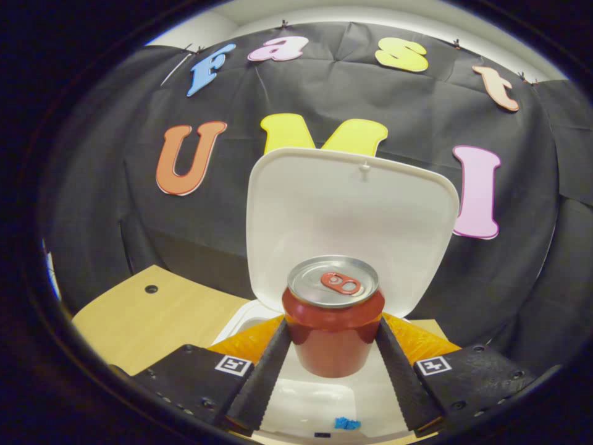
Query: How far away from the viewer does the spot at pixel <348, 245> sit?
(1) 0.086 m
(2) 0.170 m
(3) 0.043 m
(4) 0.022 m
Result: (2) 0.170 m
Query: Compared with the spot at pixel <284, 342>, is the spot at pixel <262, 114> farther from the camera?
(1) No
(2) Yes
Result: (2) Yes
Query: Which is nearer in depth, the spot at pixel <347, 317> or the spot at pixel <482, 219>?
(1) the spot at pixel <347, 317>
(2) the spot at pixel <482, 219>
Result: (1) the spot at pixel <347, 317>
Query: Estimate depth: the spot at pixel <466, 141>.
(1) 0.350 m
(2) 0.103 m
(3) 0.190 m
(4) 0.056 m
Result: (1) 0.350 m
Query: the camera and the spot at pixel <233, 192> more than 1 m apart?
(1) No
(2) Yes
Result: (1) No
Query: What is the distance between the spot at pixel <347, 317> and the spot at pixel <262, 114>, measured point to point?
(1) 0.952 m
(2) 0.614 m
Result: (2) 0.614 m
